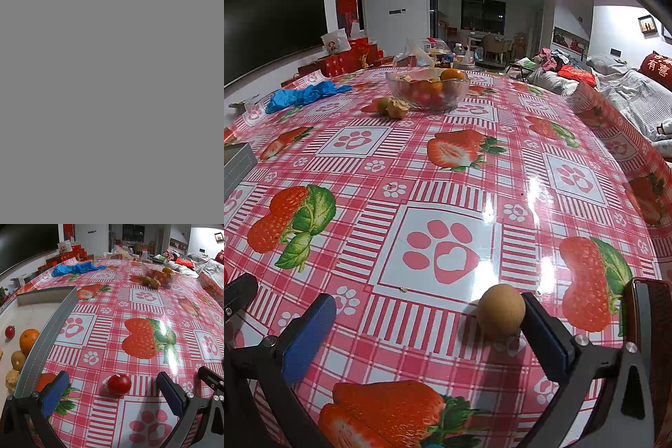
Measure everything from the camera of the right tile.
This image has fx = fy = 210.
how much further is the bench at pixel (464, 179) than pixel (358, 245) from the cam
Answer:
47 millimetres farther.
how much further is pixel (373, 119) than pixel (312, 284) from the cam
Answer:
144 millimetres farther.
how much further is pixel (249, 160) than pixel (290, 283) from the cam
Answer:
70 millimetres farther.
how much further is pixel (380, 105) than pixel (358, 253) from the cam
Answer:
124 millimetres farther.
How far off is the small brown fruit at pixel (501, 314) from the bench at pixel (464, 179)?
Answer:
It comes to 118 millimetres.
depth of the small brown fruit at pixel (501, 314)
Answer:
Close to 91 millimetres.
